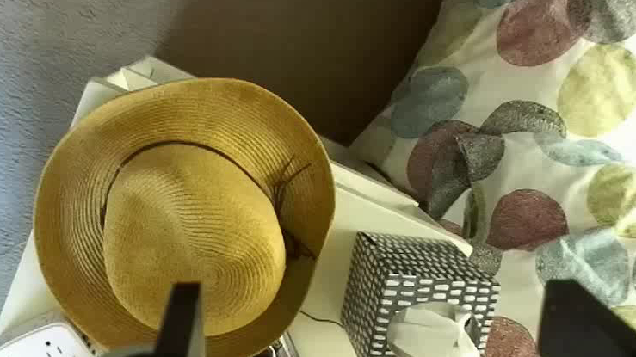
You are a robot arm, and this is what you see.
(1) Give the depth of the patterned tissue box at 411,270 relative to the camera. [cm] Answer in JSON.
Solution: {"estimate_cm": 58.9}
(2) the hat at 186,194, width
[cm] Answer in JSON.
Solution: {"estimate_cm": 29.5}
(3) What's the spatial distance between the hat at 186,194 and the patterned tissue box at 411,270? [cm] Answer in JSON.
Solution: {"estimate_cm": 22.0}
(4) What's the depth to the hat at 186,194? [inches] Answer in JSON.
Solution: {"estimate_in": 22.2}
